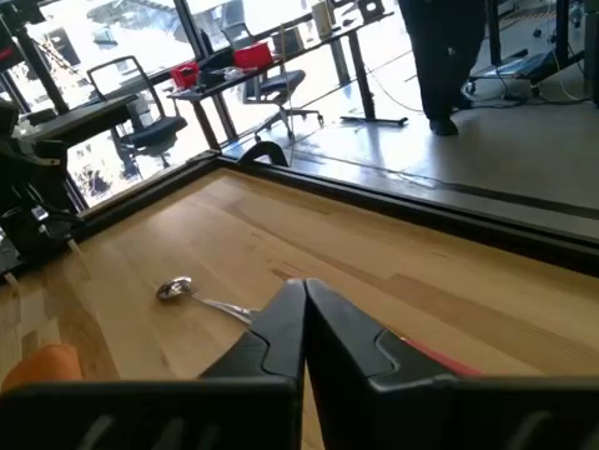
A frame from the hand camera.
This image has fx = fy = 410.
Prompt: Should the end effector go left or right so it's aligned with the silver spoon?
Response: Left.

Prompt: Quick check: fingertips to the silver spoon, along the approach axis, how far?
Response: 316 mm.

